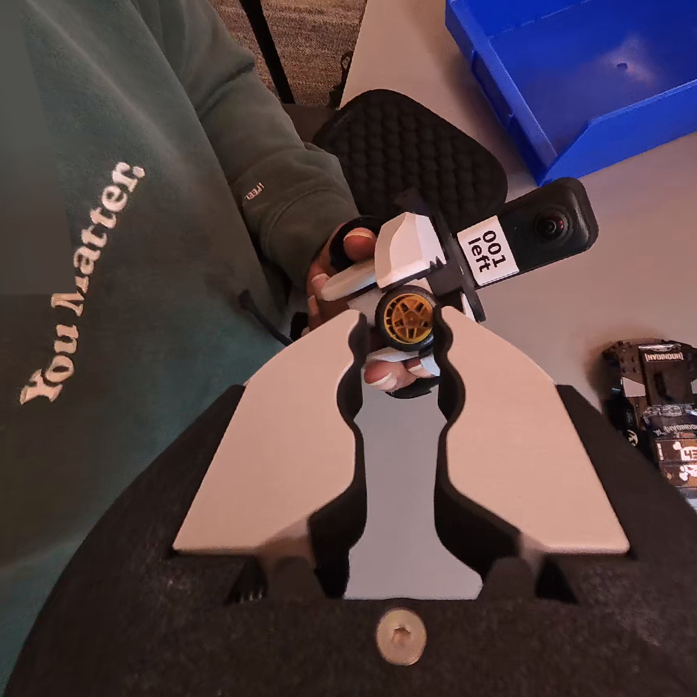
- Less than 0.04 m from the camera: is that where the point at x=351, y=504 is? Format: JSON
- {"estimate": false}
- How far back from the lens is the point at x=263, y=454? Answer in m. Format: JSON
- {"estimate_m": 0.081}
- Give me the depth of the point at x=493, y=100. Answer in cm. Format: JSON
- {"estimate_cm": 36.2}
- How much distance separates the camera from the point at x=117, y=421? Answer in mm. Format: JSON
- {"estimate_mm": 233}
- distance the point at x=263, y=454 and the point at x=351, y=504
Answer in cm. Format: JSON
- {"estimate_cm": 1.9}
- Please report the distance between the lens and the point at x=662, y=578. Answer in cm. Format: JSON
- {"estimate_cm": 5.4}
